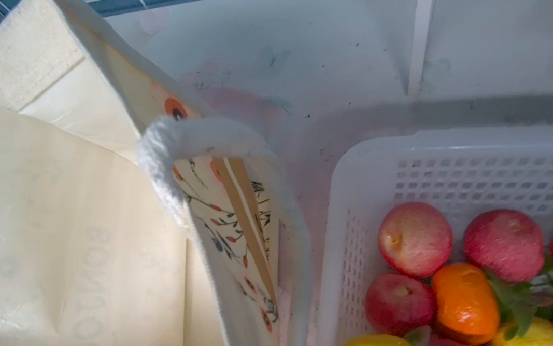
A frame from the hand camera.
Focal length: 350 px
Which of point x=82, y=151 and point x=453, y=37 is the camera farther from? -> I'd go with point x=453, y=37.
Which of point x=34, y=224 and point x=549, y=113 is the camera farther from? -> I'd go with point x=549, y=113.
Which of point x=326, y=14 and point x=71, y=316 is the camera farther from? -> I'd go with point x=326, y=14.
